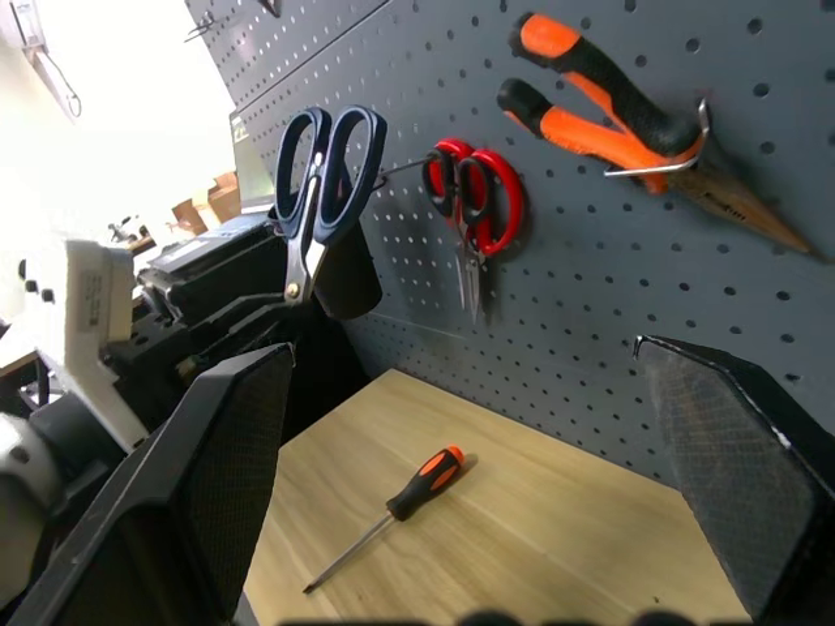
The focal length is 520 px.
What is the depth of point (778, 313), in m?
0.249
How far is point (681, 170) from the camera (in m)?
0.217
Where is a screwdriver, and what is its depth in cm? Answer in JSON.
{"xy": [439, 470], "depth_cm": 46.6}
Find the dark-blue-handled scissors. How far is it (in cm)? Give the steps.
Position in the image: (317, 215)
Edge pixels: (300, 303), (337, 116)
Apparent size = √((337 - 300)² + (303 - 116)²) = 191 px
Actual size ≈ 10.2 cm
Distance from the camera = focal length × actual size / apparent size = 520 × 10.2 / 191 = 27.8 cm
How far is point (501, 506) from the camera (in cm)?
42.9
